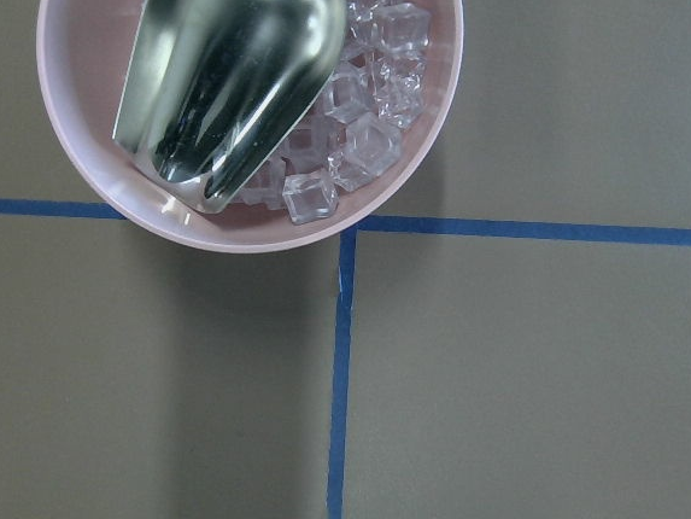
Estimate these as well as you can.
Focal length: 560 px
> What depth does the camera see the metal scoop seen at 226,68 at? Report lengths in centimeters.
The metal scoop seen at 226,68 sits about 27.0 cm away.
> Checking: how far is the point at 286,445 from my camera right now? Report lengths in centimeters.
The point at 286,445 sits about 35.8 cm away.
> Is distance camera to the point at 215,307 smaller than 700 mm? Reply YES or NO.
YES
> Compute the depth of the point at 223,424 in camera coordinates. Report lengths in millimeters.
360 mm or so.
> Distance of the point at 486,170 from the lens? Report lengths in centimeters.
Maybe 34.4 cm.
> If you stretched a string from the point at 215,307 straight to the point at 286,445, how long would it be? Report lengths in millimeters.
It's about 99 mm.
